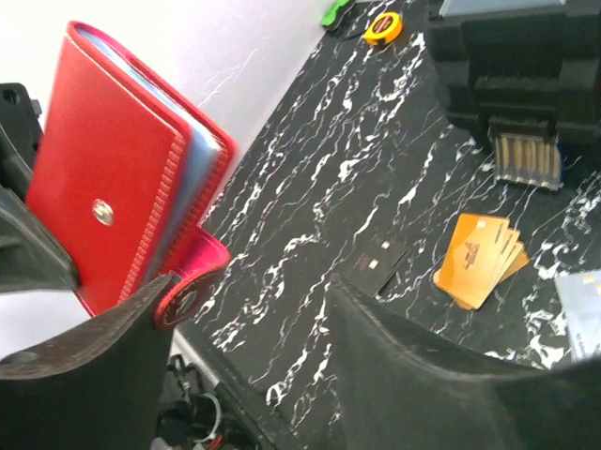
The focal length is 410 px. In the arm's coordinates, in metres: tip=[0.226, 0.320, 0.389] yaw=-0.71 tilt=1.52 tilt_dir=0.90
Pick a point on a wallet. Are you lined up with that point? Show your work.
Wallet: at (136, 157)
Spot straight below the gripper: (496, 426)
Offset right in the picture ≈ -0.001 m
Offset up in the picture ≈ 0.021 m
Picture right, in the arm's axes = (cos(yaw), sin(yaw)) = (cos(-0.71), sin(-0.71)) = (0.758, -0.652)
Picture up, in the arm's axes = (-sin(yaw), cos(yaw)) = (0.652, 0.758)
Move = offset right × picture right + offset up × picture up = -0.001 × (0.758, -0.652) + 0.021 × (0.652, 0.758) = (0.013, 0.017) m
Target = tip + move = (0.226, 0.320) + (0.013, 0.017) = (0.239, 0.337) m
Distance to move = √(0.013² + 0.017²) = 0.021 m
Lined up (within 0.02 m)? 0.021 ≥ 0.02, so no
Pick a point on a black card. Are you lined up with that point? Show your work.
Black card: at (375, 262)
Spot straight below the gripper: (496, 426)
Offset right in the picture ≈ -0.080 m
Offset up in the picture ≈ 0.211 m
Picture right, in the arm's axes = (cos(yaw), sin(yaw)) = (cos(-0.71), sin(-0.71)) = (0.758, -0.652)
Picture up, in the arm's axes = (-sin(yaw), cos(yaw)) = (0.652, 0.758)
Move = offset right × picture right + offset up × picture up = -0.080 × (0.758, -0.652) + 0.211 × (0.652, 0.758) = (0.077, 0.212) m
Target = tip + move = (0.226, 0.320) + (0.077, 0.212) = (0.303, 0.532) m
Distance to move = √(0.077² + 0.212²) = 0.226 m
Lined up (within 0.02 m)? 0.226 ≥ 0.02, so no
